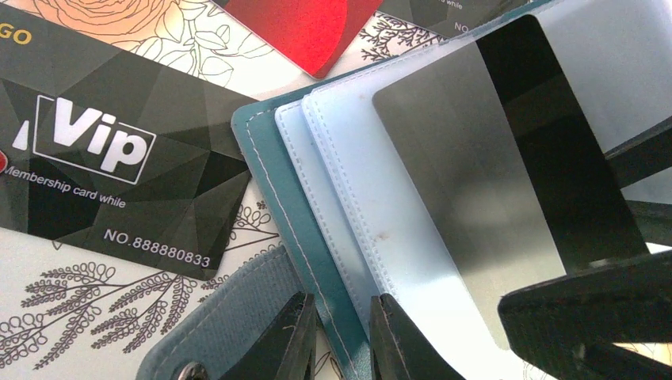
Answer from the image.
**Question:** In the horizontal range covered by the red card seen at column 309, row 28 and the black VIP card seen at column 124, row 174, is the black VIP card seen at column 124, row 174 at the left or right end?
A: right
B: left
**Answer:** B: left

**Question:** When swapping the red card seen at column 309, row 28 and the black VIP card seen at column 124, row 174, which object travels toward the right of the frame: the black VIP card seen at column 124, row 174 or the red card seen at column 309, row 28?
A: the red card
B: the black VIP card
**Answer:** B: the black VIP card

